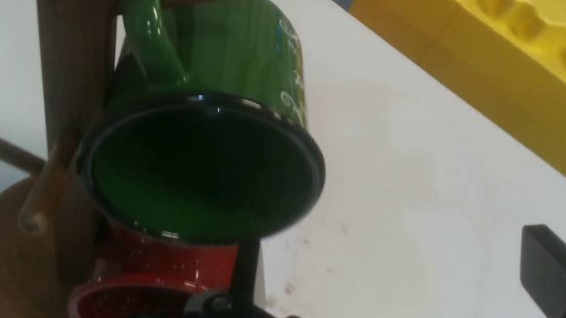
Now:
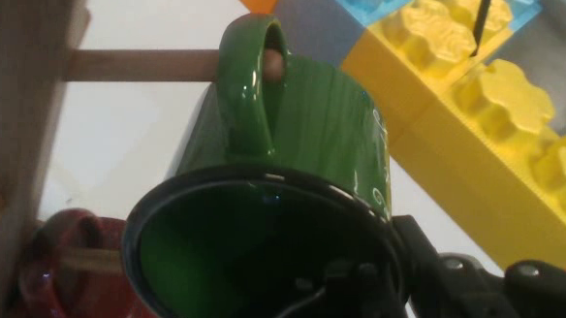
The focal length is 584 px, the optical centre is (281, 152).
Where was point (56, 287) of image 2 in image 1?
hidden
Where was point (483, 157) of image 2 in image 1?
[514, 58]
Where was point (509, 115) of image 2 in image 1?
[535, 12]
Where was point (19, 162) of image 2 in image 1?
[91, 99]
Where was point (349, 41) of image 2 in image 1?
out of view
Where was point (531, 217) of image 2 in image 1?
out of view
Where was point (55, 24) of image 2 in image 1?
out of view
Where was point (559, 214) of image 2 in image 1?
out of view
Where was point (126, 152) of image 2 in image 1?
hidden
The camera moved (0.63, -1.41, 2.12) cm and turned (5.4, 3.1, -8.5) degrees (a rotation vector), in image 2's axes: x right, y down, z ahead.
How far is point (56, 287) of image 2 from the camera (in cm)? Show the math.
Same point in image 1: hidden, so can't triangulate
Depth ≈ 25.9 cm
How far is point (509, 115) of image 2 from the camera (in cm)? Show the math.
Same point in image 1: (535, 12)
Lens distortion: small
Without the rotation = (535, 12) rotated by (-5.4, -3.1, 8.5) degrees = (508, 106)
Disparity in y = 106 − 115 = -9 px, too small to triangulate
Depth ≈ 82.1 cm
